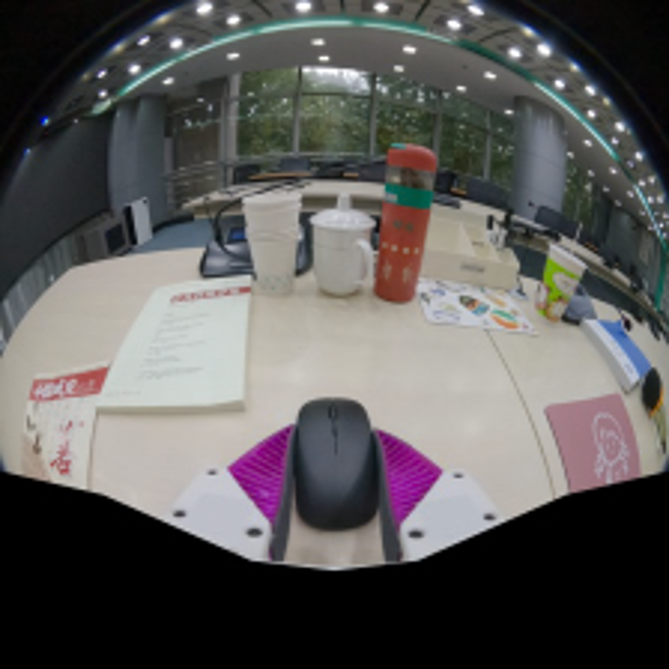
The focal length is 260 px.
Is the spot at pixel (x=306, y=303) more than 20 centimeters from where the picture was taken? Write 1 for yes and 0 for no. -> 1
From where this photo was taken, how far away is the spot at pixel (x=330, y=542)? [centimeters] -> I'd estimate 13 centimeters.
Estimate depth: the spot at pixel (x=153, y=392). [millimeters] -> I'd estimate 205 millimeters.
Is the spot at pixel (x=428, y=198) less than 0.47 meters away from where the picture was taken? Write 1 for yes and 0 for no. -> 1
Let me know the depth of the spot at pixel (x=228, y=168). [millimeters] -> About 3870 millimeters from the camera.
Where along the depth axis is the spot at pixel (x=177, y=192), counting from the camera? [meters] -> About 3.96 meters from the camera.
